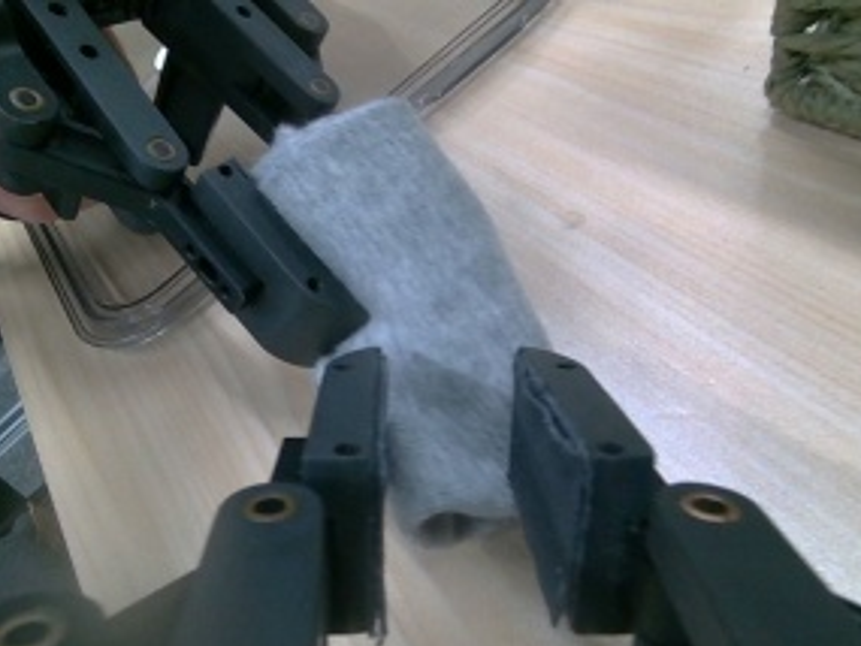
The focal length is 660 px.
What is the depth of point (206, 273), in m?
0.126
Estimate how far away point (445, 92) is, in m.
0.207
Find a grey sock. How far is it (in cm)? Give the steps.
Position in the image: (357, 176)
Edge pixels: (343, 117), (507, 516)
Size in the image = √((507 − 343)² + (516 − 117)²) = 431 px
Real size ≈ 7.6 cm
Distance from the camera = focal length × real size / size in the image = 660 × 7.6 / 431 = 11.6 cm
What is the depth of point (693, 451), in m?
0.121
